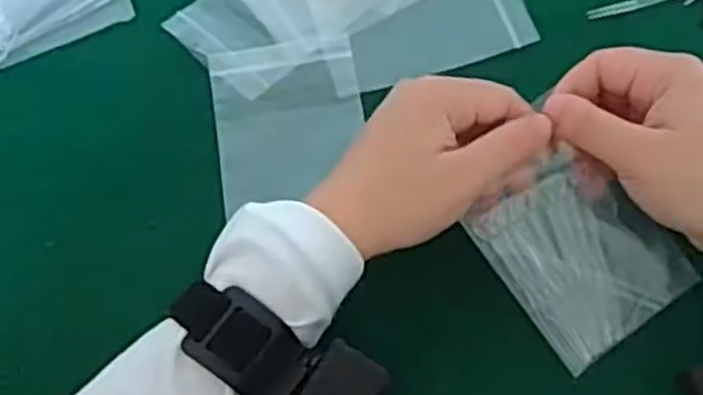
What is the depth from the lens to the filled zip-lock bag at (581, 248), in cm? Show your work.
Edge pixels: (531, 167), (645, 323)
Physical size across the view ≈ 9.3 cm
Apparent size = sqrt((645 - 531)^2 + (323 - 167)^2) = 193 px
Focal length ≈ 830 px
Depth = focal length * physical size / apparent size = 830 * 9.3 / 193 = 40.0 cm
